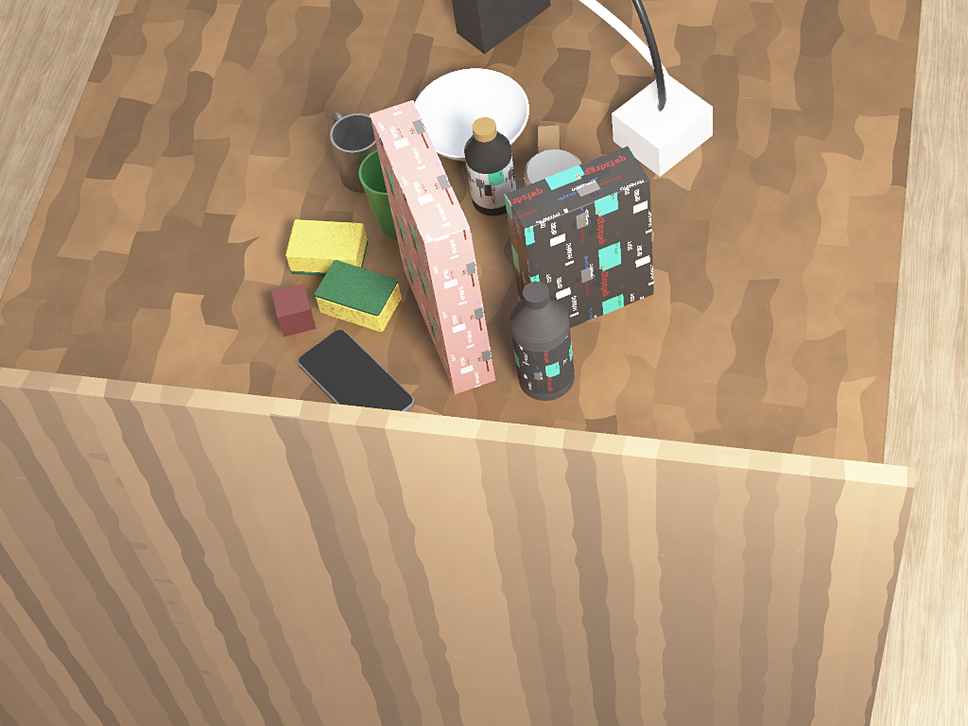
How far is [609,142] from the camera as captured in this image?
2.473 metres

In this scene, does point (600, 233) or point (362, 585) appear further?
point (600, 233)

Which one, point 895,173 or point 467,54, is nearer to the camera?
point 895,173

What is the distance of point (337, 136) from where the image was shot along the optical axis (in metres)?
2.440

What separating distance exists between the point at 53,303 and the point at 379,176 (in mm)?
453

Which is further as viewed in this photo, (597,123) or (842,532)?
(597,123)

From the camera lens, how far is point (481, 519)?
5.917 ft

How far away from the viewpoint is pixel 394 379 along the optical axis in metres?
2.287

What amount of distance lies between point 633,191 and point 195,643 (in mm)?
737

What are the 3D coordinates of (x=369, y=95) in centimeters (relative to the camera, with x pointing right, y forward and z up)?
(-15.7, 256.1, 36.7)

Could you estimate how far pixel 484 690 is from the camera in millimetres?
2156

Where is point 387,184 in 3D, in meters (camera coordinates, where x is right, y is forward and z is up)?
(-0.115, 2.218, 0.212)

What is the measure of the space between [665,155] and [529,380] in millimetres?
381

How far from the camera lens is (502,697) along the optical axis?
2.162 m

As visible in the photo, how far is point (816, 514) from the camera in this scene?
1.676 meters

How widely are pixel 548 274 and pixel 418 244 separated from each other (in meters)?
0.190

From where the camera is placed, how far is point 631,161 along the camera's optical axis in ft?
7.089
